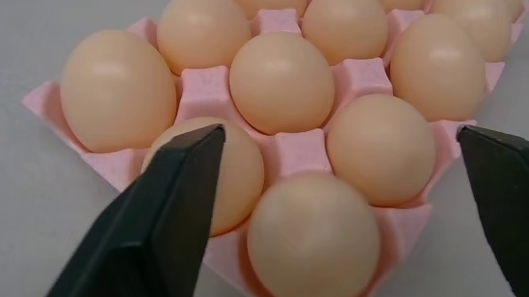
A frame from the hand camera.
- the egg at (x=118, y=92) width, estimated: 4 centimeters
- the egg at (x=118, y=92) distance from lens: 13 centimeters
